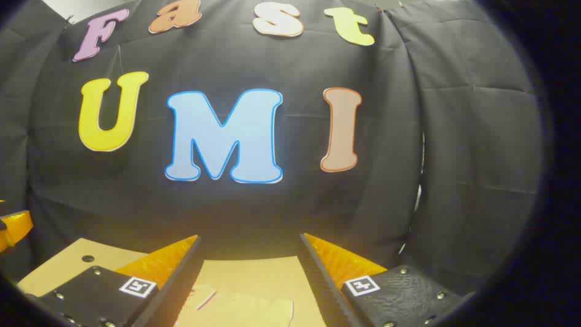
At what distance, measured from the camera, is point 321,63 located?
64.9cm

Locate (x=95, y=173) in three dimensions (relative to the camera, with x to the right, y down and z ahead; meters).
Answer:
(-0.649, 0.051, 0.419)

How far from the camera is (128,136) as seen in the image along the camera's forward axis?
0.46 metres

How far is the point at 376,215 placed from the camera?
72.5 cm

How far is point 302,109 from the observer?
62.4 centimetres

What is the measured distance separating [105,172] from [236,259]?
0.60 metres

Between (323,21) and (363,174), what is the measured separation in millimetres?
769

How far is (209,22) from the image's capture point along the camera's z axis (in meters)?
0.53

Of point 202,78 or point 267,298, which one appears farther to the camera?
point 202,78

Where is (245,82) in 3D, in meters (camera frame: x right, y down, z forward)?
(-0.136, -0.297, 0.575)

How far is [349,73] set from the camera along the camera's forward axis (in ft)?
2.24

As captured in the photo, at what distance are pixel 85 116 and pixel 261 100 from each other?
64.5 cm

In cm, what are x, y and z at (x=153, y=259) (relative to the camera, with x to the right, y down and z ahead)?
(-7.9, 7.0, 8.5)

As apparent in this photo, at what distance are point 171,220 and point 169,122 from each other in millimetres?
366

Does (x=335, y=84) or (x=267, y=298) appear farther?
(x=335, y=84)

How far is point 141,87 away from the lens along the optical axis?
469 mm

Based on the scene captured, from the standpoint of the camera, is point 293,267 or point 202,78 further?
point 293,267

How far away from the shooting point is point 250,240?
0.63 meters

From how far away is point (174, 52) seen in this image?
50.5 cm

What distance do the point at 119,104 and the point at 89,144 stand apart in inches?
7.70

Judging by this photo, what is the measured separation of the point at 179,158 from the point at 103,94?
0.42m
